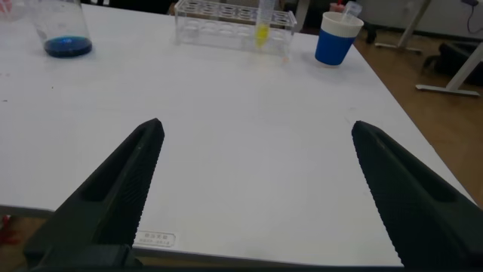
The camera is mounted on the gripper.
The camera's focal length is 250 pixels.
Side to side, the width of the blue-and-white paper cup is about 6.4cm.
The blue-and-white paper cup appears at a camera distance of 45.1cm.
